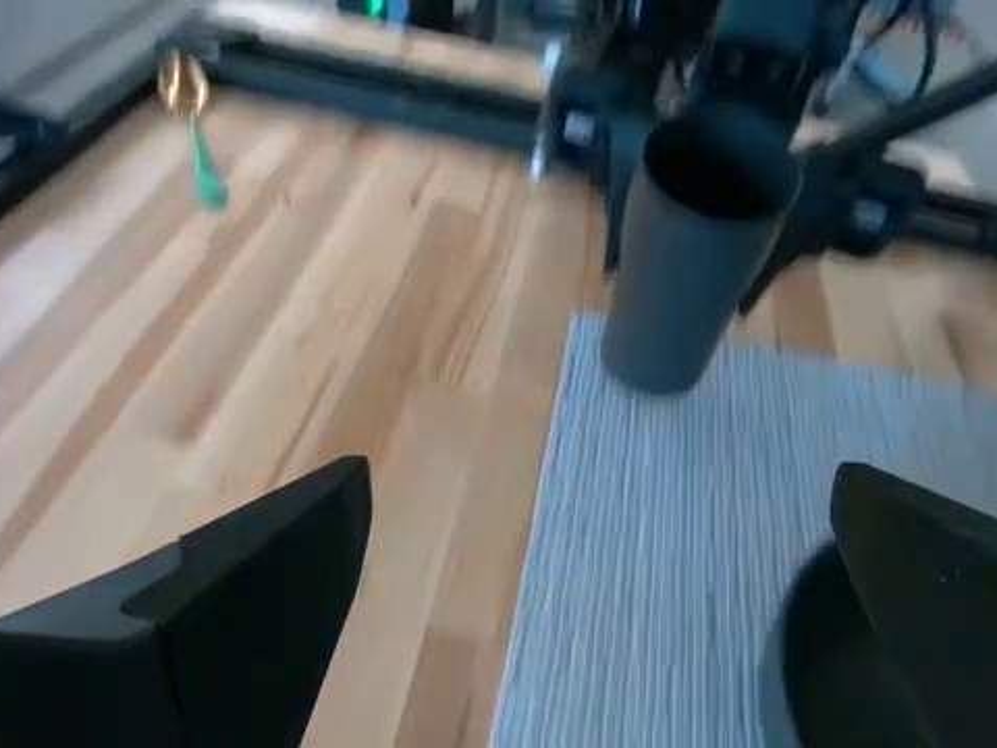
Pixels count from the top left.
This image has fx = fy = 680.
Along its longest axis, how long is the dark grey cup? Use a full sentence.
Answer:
Along its longest axis, the dark grey cup measures 157 mm.
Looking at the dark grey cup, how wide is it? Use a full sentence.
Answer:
From the image, the width of the dark grey cup is estimated at 65 mm.
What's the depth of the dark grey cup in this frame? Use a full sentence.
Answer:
The dark grey cup has a depth from the camera of 353 mm.
